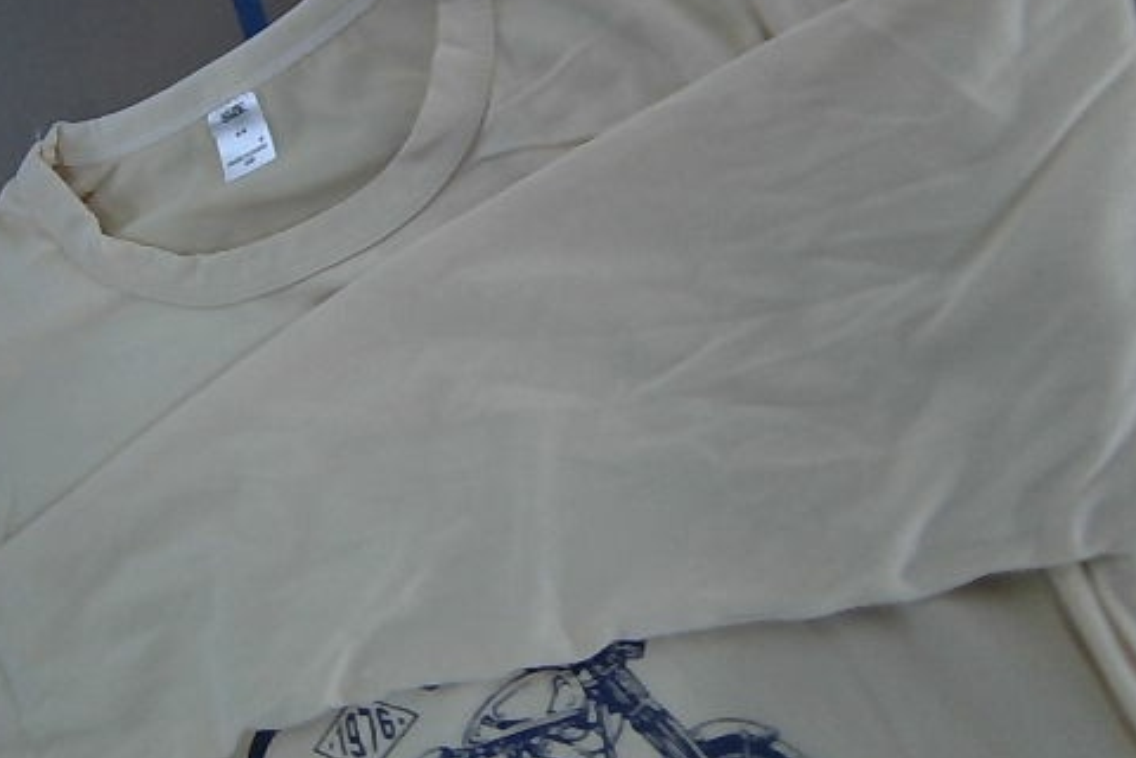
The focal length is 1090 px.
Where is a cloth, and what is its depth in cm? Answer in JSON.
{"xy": [685, 261], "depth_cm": 29.5}
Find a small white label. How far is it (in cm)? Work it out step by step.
Location: (242, 133)
Opposite edges: (230, 103), (252, 170)
Size in pixels = √((252 − 230)² + (170 − 103)²) = 71 px
Actual size ≈ 2.4 cm
Distance = focal length × actual size ÷ size in pixels = 1090 × 2.4 ÷ 71 = 36.8 cm
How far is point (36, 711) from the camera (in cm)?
39.9
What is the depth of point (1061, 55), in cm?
24.6
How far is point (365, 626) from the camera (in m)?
0.332
